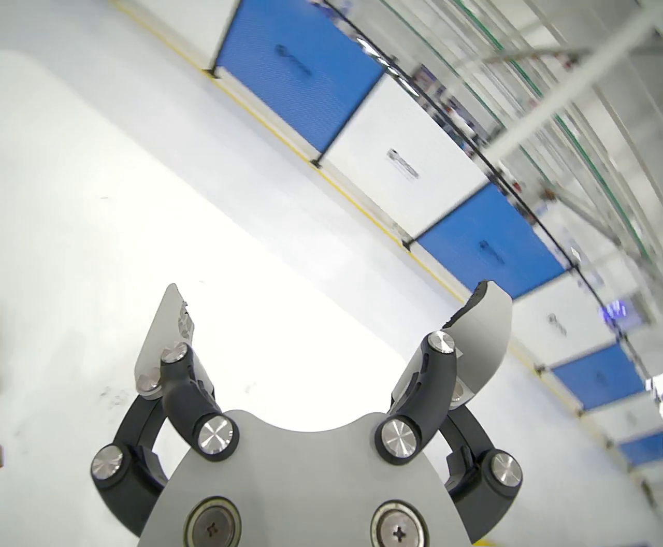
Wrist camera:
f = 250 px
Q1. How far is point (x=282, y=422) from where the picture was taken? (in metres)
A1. approximately 0.31 meters

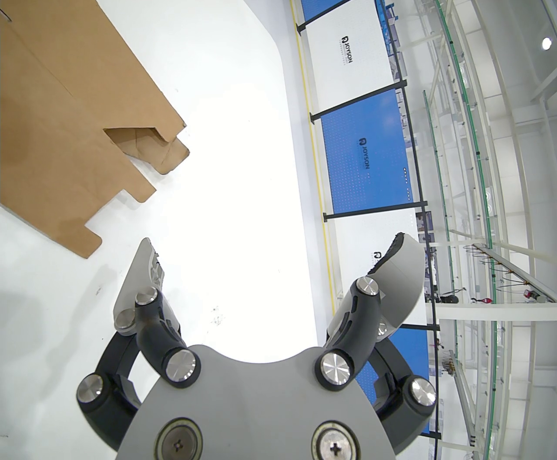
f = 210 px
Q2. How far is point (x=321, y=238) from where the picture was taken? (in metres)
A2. approximately 2.55 meters

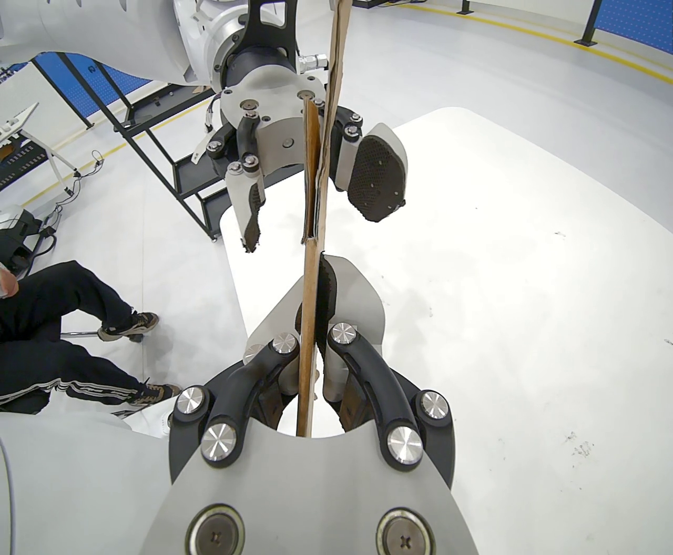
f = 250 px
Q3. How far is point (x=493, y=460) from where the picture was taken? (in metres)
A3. approximately 0.23 meters

